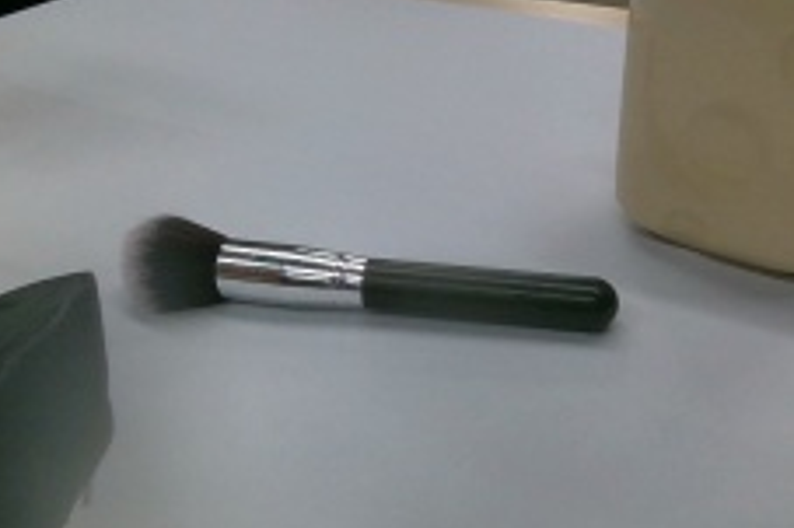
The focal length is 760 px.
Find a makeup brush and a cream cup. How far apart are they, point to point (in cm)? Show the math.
Makeup brush: at (365, 281), depth ≈ 24.4 cm
Cream cup: at (781, 68), depth ≈ 21.2 cm
Offset across the image ≈ 13.3 cm
Depth offset = 24.4 − 21.2 = 3.2 cm
Straight-line distance = √(offset across the image² + depth offset²) = √(13.3² + 3.2²) = 13.7 cm
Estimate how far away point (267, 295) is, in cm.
25.2
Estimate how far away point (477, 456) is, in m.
0.20
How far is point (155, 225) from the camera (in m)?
0.26
